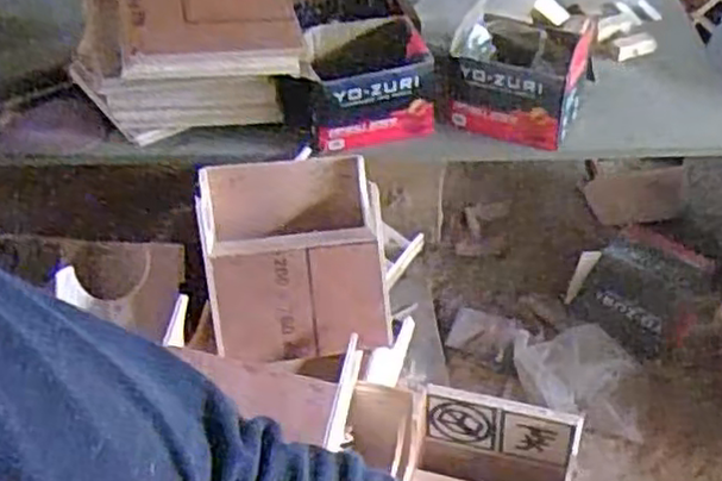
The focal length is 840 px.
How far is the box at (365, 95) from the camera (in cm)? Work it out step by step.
Endpoints: (384, 18), (384, 143)
Real span ≈ 12.1 cm
Apparent span = 143 - 18 = 125 px
Distance from the camera = focal length × real span / apparent span = 840 × 12.1 / 125 = 81.3 cm
